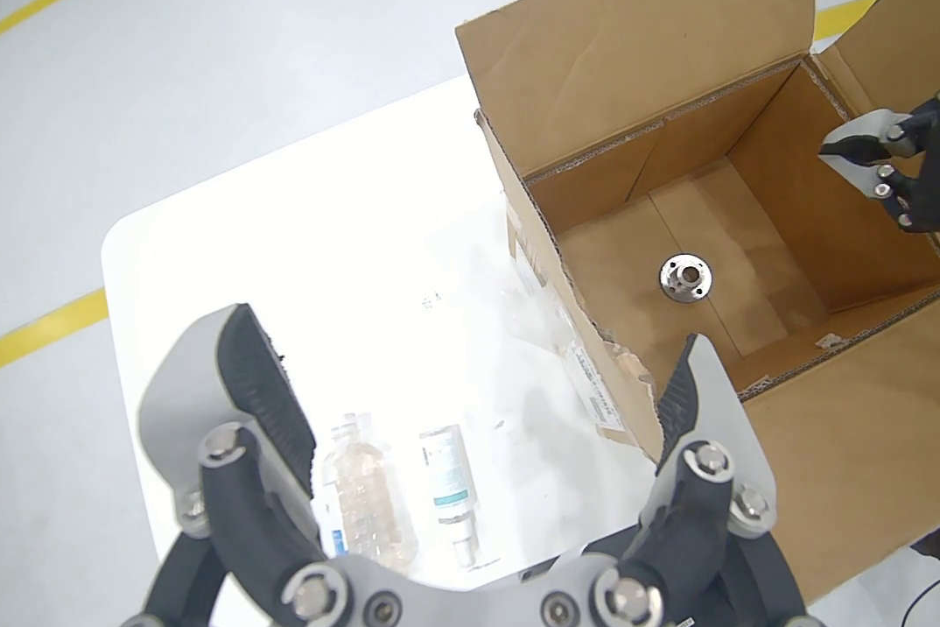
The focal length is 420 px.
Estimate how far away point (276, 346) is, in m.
0.510
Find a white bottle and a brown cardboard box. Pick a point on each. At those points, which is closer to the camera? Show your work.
White bottle: pixel (443, 447), depth ≈ 43.8 cm
Brown cardboard box: pixel (656, 109), depth ≈ 35.0 cm
Depths: 35.0 < 43.8
Closer: brown cardboard box
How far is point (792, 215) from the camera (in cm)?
45.4
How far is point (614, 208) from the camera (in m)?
0.502
